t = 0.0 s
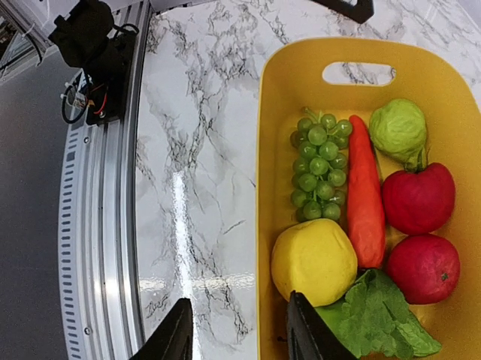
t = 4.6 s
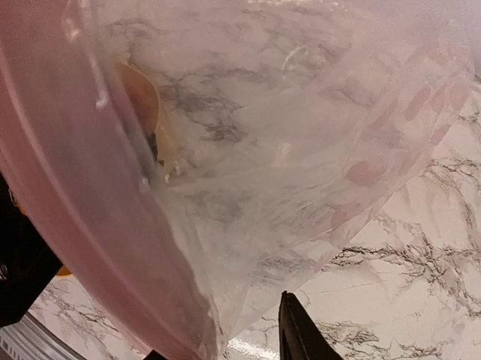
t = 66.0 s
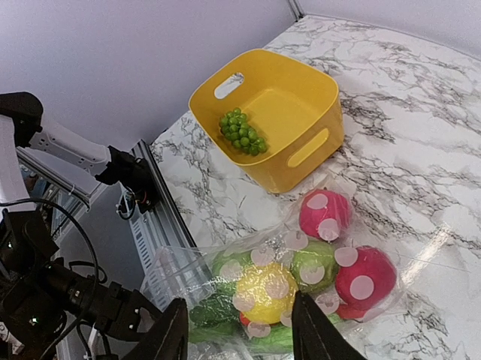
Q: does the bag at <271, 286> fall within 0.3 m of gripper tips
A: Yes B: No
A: A: Yes
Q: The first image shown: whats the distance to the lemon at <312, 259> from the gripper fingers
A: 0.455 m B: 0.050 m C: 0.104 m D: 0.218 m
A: C: 0.104 m
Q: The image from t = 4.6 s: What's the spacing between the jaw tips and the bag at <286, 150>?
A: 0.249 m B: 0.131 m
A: A: 0.249 m
